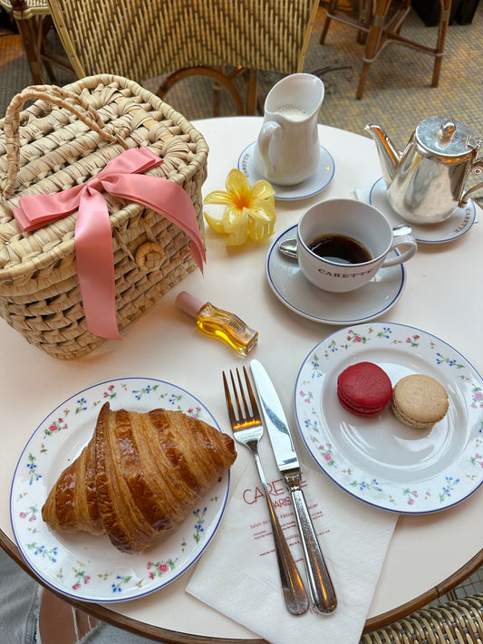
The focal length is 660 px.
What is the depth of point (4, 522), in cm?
55.6
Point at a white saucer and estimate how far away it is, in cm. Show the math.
Position in the image: (330, 301)
Edge pixels: (266, 275), (395, 302)
Apparent size = √((395 - 266)² + (302 - 275)²) = 132 px
True size ≈ 13.4 cm
Distance from the camera = focal length · true size / apparent size = 660 · 13.4 / 132 = 67.0 cm
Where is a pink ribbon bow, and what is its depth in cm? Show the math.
Position in the image: (101, 225)
Edge pixels: (81, 294), (157, 157)
Apparent size = √((157 - 81)² + (294 - 157)²) = 157 px
True size ≈ 13.2 cm
Distance from the camera = focal length · true size / apparent size = 660 · 13.2 / 157 = 55.5 cm
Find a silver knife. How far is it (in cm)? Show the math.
Position in the image: (294, 485)
Edge pixels: (255, 360), (330, 611)
Apparent size = √((330 - 255)² + (611 - 360)²) = 262 px
True size ≈ 22.6 cm
Distance from the camera = focal length · true size / apparent size = 660 · 22.6 / 262 = 56.9 cm
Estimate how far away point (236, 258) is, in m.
0.727
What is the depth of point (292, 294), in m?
0.678
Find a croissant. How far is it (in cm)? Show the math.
Position in the image: (138, 476)
Edge pixels: (45, 522), (227, 435)
Apparent size = √((227 - 45)² + (522 - 435)²) = 202 px
True size ≈ 15.9 cm
Distance from the camera = focal length · true size / apparent size = 660 · 15.9 / 202 = 52.0 cm
